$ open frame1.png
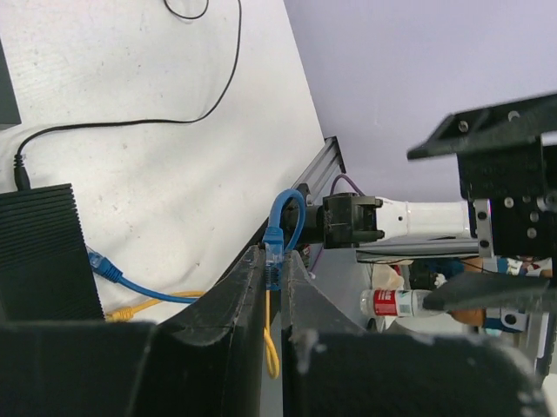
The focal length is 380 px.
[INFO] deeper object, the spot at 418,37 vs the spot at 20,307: spot at 418,37
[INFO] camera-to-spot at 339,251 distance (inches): 32.8
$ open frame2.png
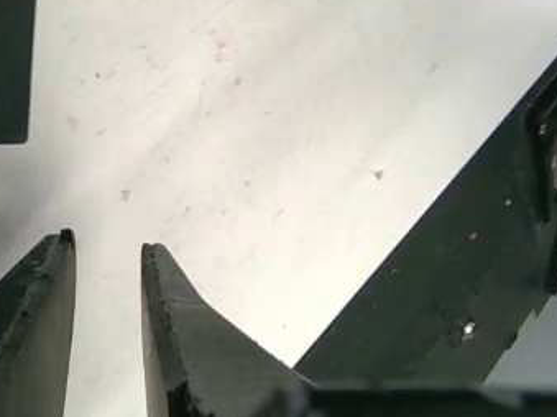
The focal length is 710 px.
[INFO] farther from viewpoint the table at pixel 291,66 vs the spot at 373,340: spot at 373,340
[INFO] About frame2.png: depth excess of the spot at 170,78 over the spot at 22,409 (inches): 4.3
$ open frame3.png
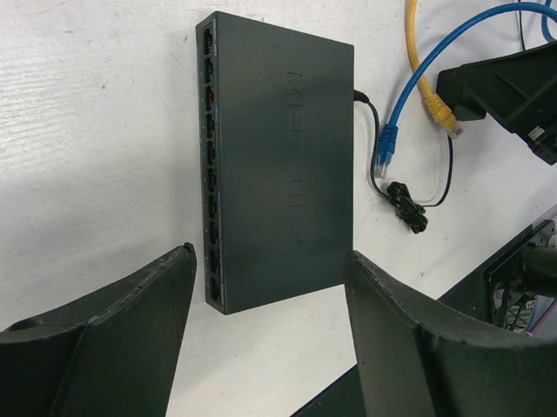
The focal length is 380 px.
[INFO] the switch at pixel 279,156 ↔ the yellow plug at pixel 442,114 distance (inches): 7.4
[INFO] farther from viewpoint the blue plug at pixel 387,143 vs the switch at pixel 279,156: blue plug
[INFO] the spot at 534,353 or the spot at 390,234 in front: spot at 534,353
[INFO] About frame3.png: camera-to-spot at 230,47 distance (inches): 7.6
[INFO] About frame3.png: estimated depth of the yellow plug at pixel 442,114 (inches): 12.9
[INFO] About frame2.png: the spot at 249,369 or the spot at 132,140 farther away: spot at 132,140
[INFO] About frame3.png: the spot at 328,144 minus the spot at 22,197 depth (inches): 2.8
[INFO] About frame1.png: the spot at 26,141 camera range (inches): 10.9
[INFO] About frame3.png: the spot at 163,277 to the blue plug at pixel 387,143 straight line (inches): 9.1
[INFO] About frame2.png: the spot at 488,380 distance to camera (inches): 16.2
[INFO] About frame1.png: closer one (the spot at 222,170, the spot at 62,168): spot at 62,168
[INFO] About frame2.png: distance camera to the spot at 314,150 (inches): 9.9
